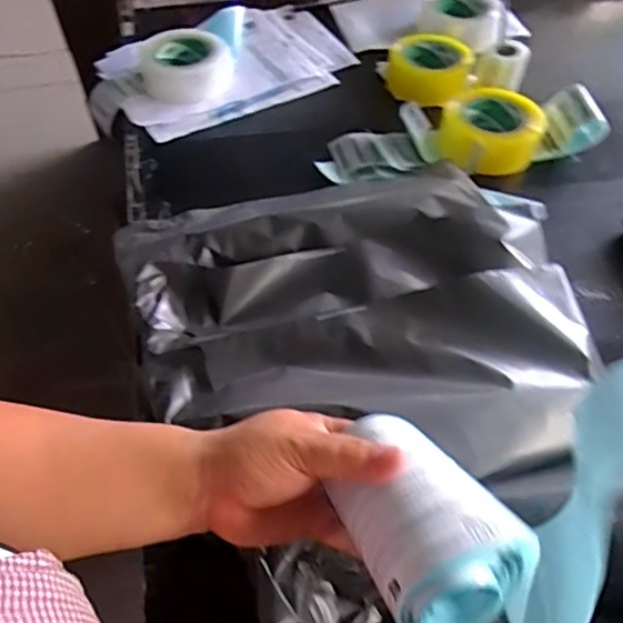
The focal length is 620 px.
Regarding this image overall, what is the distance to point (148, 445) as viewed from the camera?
14.12 inches

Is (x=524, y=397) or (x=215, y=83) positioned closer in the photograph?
(x=524, y=397)

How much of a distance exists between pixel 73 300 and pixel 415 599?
1725 millimetres

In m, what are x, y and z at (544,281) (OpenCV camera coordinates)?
(0.218, -0.027, 0.612)

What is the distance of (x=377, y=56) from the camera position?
38.88 inches

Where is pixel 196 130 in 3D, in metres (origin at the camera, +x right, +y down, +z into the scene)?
(-0.162, -0.250, 0.861)

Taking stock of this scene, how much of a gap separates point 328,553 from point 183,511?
0.152 metres

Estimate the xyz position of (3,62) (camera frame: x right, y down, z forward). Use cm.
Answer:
(-122.4, -98.8, 240.8)

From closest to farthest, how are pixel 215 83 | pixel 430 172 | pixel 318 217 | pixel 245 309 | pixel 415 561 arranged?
1. pixel 415 561
2. pixel 245 309
3. pixel 318 217
4. pixel 430 172
5. pixel 215 83

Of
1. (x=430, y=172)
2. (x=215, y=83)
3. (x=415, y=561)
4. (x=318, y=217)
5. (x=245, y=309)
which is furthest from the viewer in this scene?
(x=215, y=83)

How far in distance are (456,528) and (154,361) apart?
0.325 metres

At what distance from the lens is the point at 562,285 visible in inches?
24.10

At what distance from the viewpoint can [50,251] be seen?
184.1 cm

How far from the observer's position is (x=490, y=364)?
55.7 cm

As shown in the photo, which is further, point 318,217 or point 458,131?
point 458,131

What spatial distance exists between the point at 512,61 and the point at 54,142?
2002 millimetres

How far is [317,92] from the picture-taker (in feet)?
3.046

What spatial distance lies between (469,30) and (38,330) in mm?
1459

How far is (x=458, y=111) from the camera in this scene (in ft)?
2.757

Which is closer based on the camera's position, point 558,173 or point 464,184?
point 464,184

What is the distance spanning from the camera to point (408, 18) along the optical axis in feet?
3.398

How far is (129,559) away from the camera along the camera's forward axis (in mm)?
472

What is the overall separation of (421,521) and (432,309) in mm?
294
